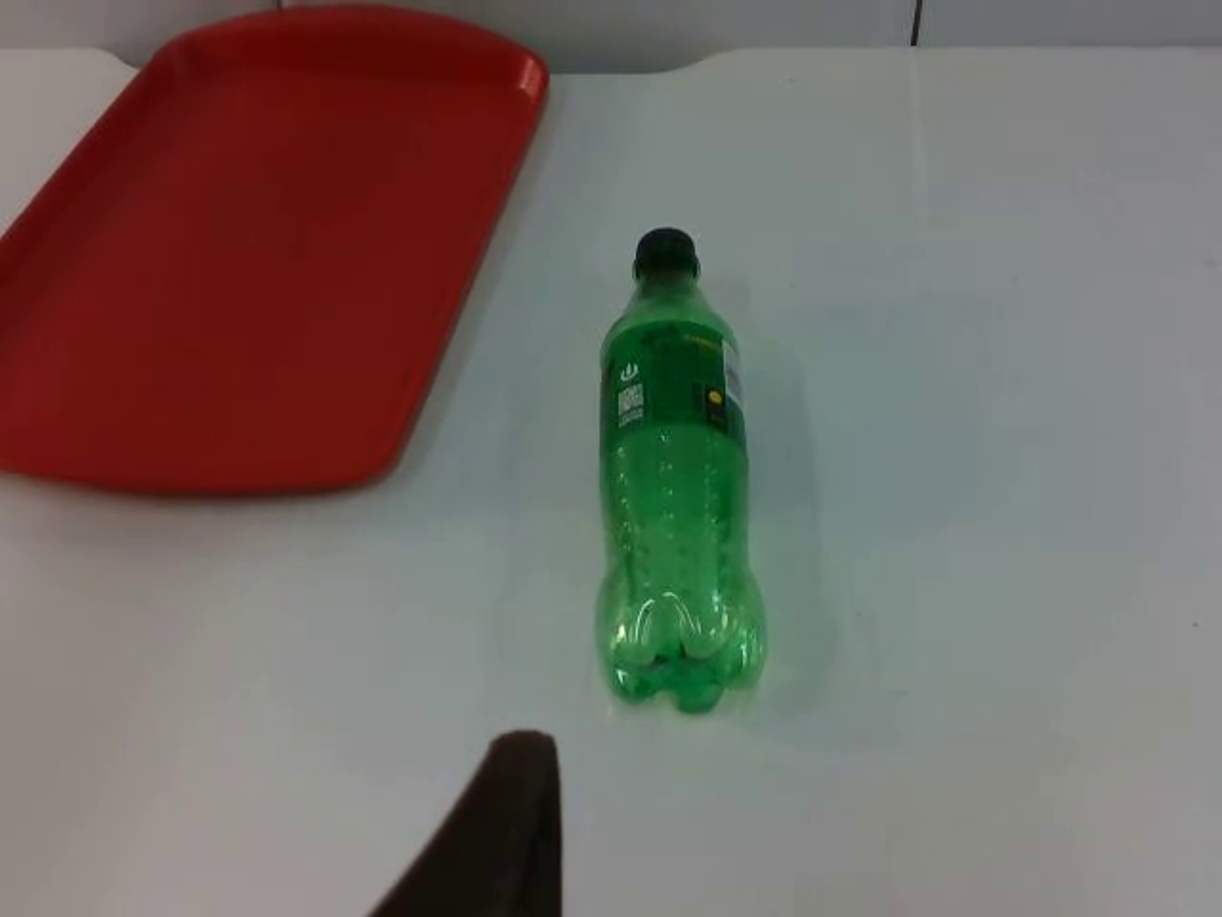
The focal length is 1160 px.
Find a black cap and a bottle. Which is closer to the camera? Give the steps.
Black cap: at (663, 249), depth: about 54.7 cm
Bottle: at (680, 610), depth: about 41.8 cm
Depths: 41.8 < 54.7
Answer: bottle
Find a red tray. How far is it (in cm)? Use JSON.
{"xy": [235, 277], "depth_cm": 61.4}
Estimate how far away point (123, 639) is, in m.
0.474
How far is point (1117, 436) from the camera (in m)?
0.508
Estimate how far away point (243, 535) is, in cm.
50.4
